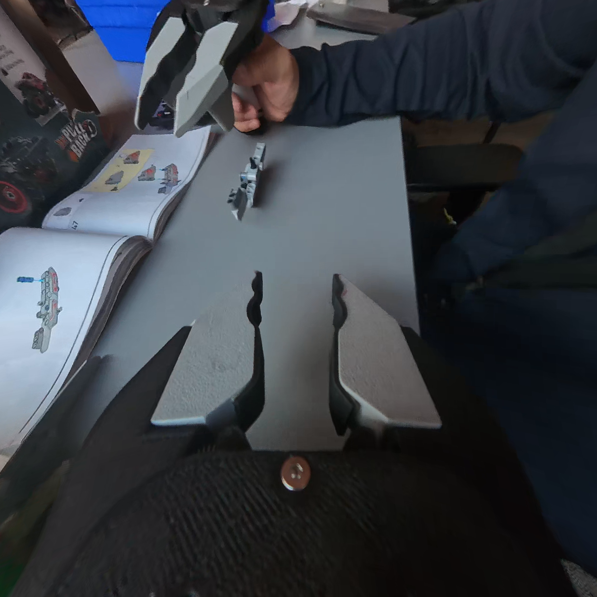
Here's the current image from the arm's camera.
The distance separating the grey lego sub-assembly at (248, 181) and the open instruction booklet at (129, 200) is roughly 13.2 centimeters.
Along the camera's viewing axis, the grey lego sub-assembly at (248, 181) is 24.2 centimeters out.
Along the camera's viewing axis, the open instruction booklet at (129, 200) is 26.4 centimeters out.
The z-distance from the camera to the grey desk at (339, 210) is 24.5 centimeters.
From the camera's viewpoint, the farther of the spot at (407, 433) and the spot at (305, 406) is the spot at (305, 406).
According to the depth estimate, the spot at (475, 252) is 23.5 centimeters from the camera.
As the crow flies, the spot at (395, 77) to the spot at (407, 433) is 37.3 centimeters.
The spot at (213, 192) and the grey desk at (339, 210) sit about 14.0 centimeters from each other.
